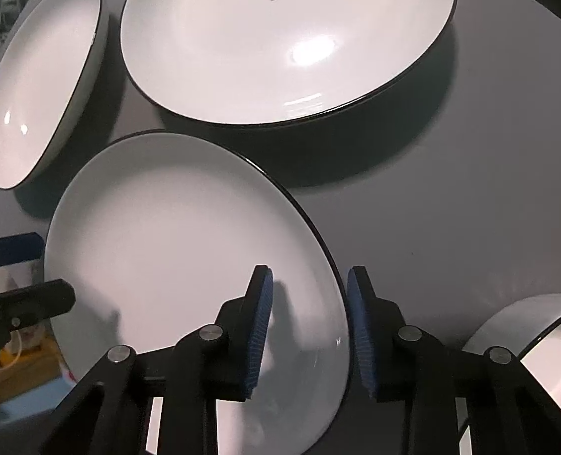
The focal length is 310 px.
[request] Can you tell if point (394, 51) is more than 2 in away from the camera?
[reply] yes
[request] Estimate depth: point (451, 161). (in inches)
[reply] 4.5 in
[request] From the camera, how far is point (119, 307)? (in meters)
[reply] 0.147 m
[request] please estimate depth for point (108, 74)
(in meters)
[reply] 0.155 m
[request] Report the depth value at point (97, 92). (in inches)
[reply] 6.2 in
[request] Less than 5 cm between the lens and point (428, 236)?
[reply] no
